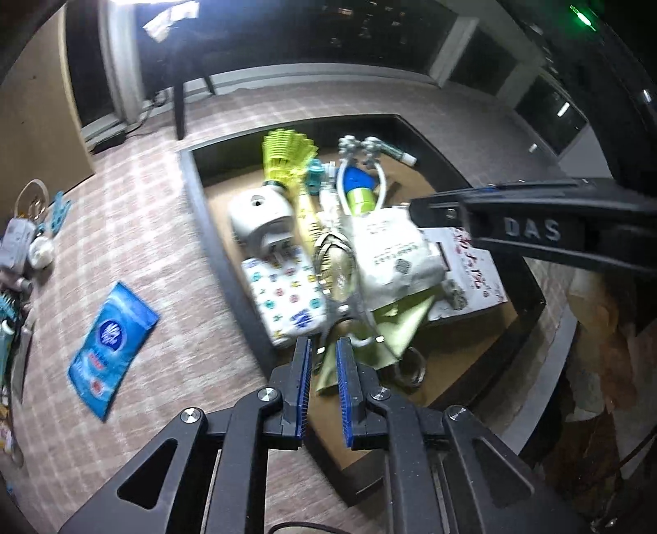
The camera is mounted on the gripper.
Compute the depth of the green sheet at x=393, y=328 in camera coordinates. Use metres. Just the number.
0.210
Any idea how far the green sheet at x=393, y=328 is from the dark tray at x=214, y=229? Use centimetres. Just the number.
17.5
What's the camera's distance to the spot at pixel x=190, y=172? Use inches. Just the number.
8.6
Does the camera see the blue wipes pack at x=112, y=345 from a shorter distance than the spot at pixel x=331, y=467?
Nope.
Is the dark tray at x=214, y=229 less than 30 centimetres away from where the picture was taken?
Yep.
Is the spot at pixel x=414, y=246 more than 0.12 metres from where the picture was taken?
Yep.
